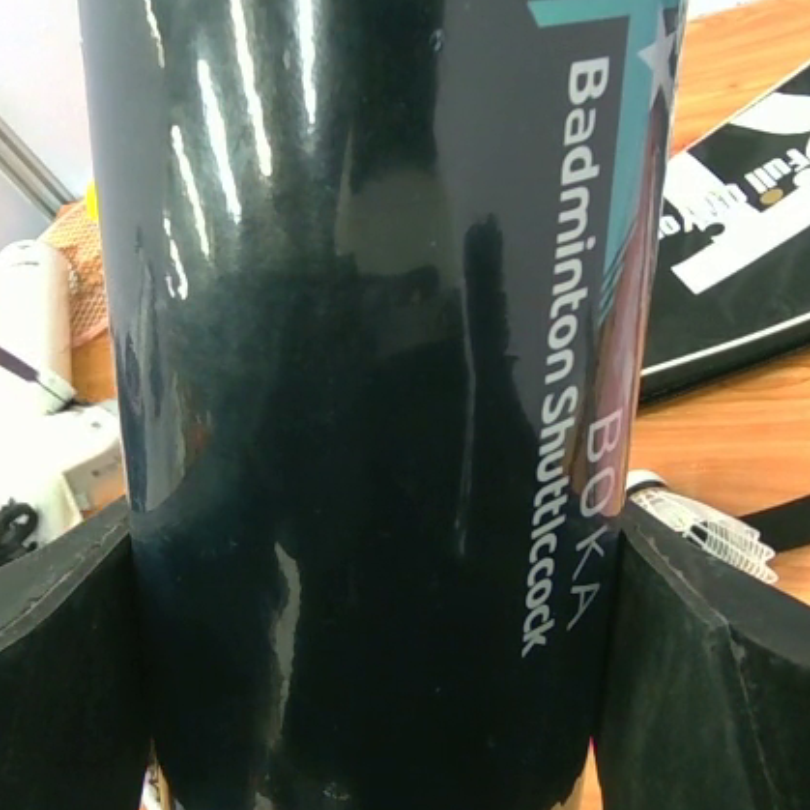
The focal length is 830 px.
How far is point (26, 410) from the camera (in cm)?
60.6
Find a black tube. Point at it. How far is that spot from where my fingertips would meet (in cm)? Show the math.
Where the fingertips would meet: at (339, 498), depth ≈ 14.9 cm
Black tube: at (383, 101), depth ≈ 7.1 cm
Forward = object depth - fingertip depth = 7.1 - 14.9 = -7.8 cm
Right of the fingertips ≈ 0.7 cm
Down from the fingertips ≈ -4.3 cm
Distance = √(forward² + right² + down²) = √((-7.8)² + 0.7² + (-4.3)²) = 8.9 cm
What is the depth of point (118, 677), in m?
0.107
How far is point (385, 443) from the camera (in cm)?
8.2
